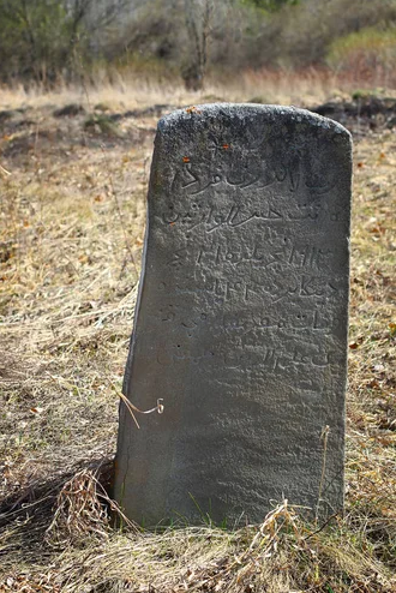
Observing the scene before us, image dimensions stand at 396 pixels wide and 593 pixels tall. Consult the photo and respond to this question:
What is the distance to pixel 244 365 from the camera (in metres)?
2.55

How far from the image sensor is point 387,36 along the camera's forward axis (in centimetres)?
2226

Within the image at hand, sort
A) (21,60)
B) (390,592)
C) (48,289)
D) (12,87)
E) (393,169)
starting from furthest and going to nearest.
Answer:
(21,60) → (12,87) → (393,169) → (48,289) → (390,592)

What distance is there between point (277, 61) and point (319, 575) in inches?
948

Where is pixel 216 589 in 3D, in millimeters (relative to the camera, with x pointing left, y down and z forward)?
(-57, 901, 2362)

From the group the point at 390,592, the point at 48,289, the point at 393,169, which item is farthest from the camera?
the point at 393,169

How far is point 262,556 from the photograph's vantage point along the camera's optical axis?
2403mm

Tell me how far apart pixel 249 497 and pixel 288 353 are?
0.54 m

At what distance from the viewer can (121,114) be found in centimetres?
1305

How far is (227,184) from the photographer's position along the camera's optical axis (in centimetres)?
239

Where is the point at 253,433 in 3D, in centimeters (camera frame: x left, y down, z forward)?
(-19, 47, 262)

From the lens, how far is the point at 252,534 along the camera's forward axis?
8.64 ft

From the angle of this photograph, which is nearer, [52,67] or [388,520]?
[388,520]

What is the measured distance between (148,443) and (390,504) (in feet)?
3.12

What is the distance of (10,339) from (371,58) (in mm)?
17154

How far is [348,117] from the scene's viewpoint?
11772mm

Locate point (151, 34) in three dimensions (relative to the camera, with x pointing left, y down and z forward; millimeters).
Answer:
(1788, -10145, 29060)

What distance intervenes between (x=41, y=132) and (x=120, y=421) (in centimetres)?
893

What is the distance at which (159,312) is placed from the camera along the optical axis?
245 cm

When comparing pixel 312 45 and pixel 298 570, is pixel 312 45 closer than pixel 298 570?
No

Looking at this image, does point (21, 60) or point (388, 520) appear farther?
point (21, 60)

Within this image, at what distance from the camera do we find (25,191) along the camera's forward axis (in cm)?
758

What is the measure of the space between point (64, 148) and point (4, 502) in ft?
26.3
